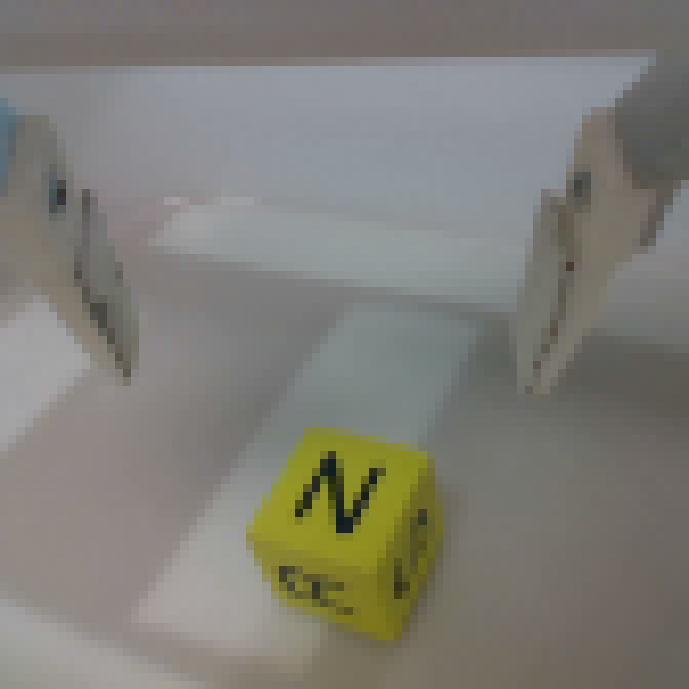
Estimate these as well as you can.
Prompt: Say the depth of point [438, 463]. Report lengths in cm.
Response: Estimated at 24.9 cm.

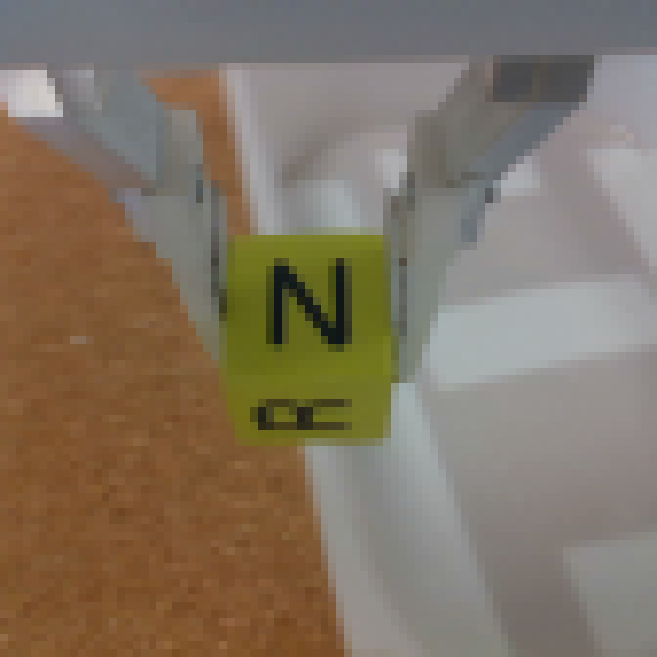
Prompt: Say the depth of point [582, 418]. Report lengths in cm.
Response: Estimated at 40.7 cm.

